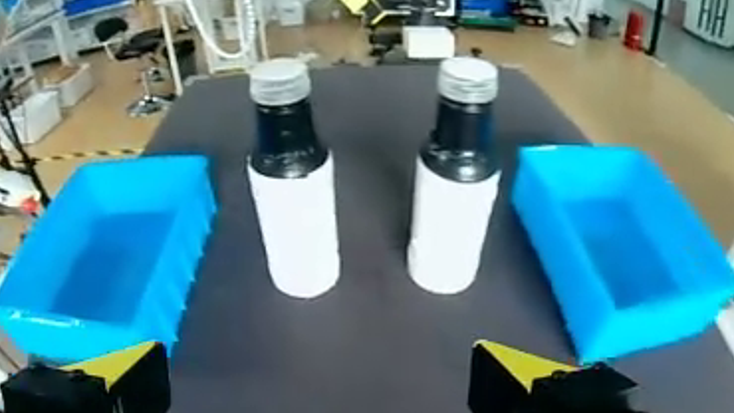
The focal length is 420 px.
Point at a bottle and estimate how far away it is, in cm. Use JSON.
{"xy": [288, 165], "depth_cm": 28.5}
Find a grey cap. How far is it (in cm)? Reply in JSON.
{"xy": [278, 80], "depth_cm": 25.5}
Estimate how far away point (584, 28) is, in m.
3.564
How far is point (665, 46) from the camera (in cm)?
294.5
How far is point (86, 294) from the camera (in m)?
0.359
